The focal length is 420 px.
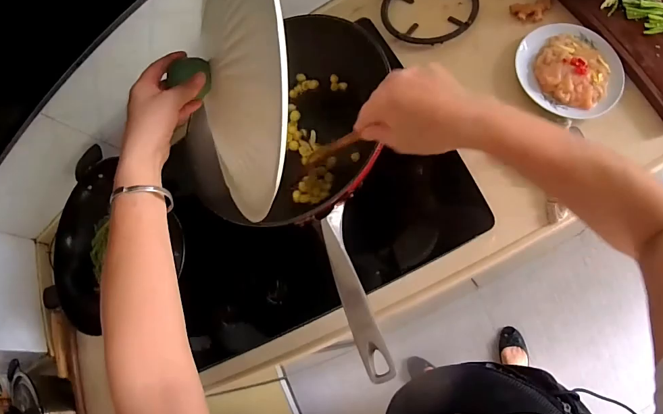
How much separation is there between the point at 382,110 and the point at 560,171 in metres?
0.149

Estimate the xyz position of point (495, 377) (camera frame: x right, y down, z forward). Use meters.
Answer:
(0.190, 0.197, 0.430)

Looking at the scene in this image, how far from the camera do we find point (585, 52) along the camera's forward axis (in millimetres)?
521

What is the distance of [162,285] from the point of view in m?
0.308

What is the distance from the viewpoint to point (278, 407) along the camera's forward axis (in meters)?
1.181

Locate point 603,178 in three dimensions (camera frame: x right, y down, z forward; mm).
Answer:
(195, -24, 254)

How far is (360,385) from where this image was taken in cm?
119.7

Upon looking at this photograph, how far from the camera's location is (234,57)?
0.352m

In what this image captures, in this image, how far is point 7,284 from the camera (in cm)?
83.4

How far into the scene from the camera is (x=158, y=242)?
1.065 feet

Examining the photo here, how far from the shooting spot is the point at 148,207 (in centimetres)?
32.8

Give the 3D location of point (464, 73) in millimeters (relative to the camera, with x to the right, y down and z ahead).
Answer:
(205, -210, 605)

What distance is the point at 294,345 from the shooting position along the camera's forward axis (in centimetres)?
63.4

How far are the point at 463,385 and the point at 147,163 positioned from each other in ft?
1.371

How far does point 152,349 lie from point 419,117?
0.866 feet
